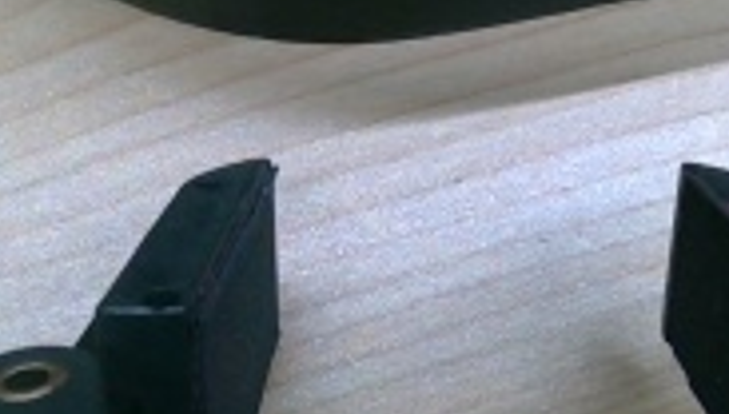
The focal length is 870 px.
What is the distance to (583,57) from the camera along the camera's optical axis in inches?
5.15

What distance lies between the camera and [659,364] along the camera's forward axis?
0.362 ft

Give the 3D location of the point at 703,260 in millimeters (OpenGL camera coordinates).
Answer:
(34, -5, -86)

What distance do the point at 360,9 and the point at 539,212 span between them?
3.8 centimetres

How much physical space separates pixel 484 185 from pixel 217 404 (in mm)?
59

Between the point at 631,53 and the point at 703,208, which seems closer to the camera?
the point at 703,208

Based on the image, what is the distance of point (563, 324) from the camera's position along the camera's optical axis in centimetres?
11.2

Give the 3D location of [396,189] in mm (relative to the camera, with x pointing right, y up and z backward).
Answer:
(5, 3, -120)

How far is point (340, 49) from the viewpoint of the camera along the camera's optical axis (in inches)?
5.10

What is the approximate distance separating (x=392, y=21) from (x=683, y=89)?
4.5 centimetres

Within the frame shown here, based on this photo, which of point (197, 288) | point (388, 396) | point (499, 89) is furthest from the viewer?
point (499, 89)

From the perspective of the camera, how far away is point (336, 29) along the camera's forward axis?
127mm

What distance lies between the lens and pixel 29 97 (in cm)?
12.4

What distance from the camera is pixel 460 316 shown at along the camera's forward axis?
0.112m

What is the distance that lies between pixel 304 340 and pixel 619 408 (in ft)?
0.133

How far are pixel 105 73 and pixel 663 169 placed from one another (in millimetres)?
82

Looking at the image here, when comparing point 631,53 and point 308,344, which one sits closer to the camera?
point 308,344

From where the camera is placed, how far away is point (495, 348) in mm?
111

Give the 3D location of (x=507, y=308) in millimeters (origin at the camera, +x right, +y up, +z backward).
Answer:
(19, -13, -113)

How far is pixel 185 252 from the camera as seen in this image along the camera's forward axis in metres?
0.077

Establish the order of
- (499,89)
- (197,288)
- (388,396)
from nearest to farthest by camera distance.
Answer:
(197,288) → (388,396) → (499,89)

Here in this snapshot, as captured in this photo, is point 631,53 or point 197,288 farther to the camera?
point 631,53

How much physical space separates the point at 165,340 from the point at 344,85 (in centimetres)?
6.6
